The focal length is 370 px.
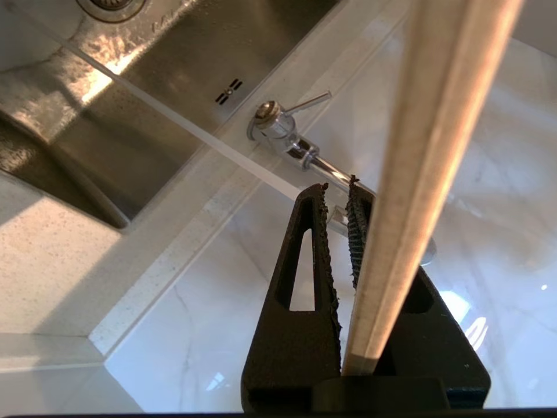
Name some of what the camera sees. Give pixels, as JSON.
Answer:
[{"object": "cutting board", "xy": [429, 144]}]

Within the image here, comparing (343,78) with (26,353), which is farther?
(343,78)

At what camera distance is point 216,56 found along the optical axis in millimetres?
602

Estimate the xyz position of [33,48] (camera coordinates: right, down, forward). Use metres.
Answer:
(-0.312, -0.205, 0.494)

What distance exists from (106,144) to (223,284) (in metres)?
0.27

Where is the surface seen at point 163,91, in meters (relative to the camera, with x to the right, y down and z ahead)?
(-0.179, -0.183, 0.593)

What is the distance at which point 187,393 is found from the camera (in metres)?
0.54

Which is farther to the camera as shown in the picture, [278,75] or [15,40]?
[278,75]

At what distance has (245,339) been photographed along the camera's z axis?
1.800 ft

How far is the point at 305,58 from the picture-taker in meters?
0.60

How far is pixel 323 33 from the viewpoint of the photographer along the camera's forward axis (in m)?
0.60

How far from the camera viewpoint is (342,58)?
0.68 meters

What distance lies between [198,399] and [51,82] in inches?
19.12

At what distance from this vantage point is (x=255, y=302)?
56.4cm

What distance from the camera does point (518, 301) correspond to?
1.640 feet

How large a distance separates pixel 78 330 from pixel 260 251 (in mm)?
279

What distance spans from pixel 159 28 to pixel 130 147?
0.21m

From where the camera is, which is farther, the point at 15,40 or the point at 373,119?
the point at 373,119
